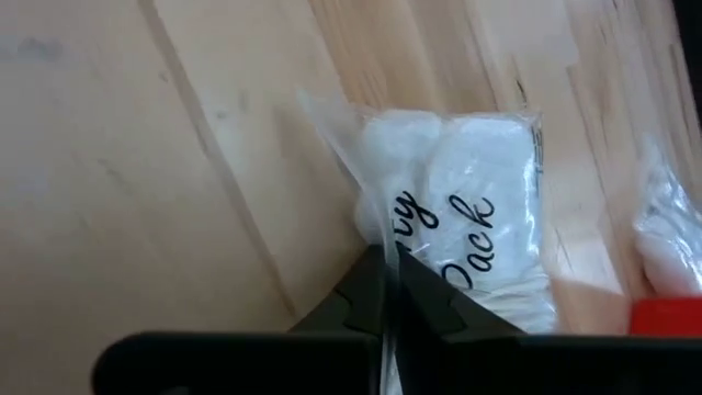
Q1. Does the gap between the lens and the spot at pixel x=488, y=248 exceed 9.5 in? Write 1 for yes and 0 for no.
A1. 0

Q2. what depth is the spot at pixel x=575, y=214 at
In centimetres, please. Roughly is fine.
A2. around 19 cm

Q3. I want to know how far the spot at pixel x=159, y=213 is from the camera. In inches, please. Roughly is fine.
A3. around 3 in

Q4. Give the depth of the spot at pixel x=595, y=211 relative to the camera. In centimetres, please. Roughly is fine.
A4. around 20 cm

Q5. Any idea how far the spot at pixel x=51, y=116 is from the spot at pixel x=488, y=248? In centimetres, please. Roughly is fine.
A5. around 13 cm

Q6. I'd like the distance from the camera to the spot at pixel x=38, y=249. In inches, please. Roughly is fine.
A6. around 3 in

